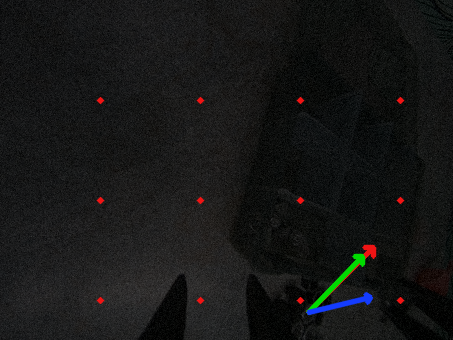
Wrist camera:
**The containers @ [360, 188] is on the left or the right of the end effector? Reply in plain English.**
It's right for the containers @ [360, 188].

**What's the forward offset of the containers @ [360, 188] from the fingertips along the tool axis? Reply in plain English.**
Close to 143 millimetres.

